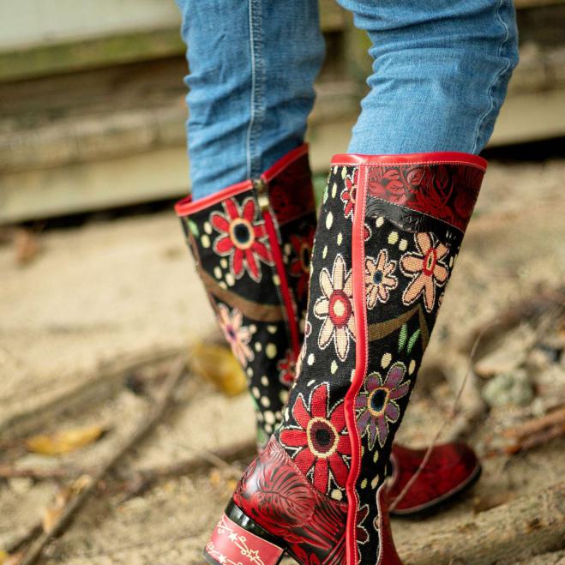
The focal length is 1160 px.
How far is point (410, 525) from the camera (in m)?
1.267
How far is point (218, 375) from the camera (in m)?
1.637
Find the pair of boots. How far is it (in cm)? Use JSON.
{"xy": [338, 369], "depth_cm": 98.3}
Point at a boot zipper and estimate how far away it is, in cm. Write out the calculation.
Location: (278, 261)
Edge pixels: (259, 177), (298, 351)
Apparent size = sqrt((298 - 259)^2 + (351 - 177)^2) = 178 px
Real size ≈ 17.4 cm
Depth = focal length * real size / apparent size = 1160 * 17.4 / 178 = 113.4 cm
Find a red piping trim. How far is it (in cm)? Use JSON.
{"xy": [357, 380], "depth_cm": 97.7}
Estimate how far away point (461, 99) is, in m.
0.953
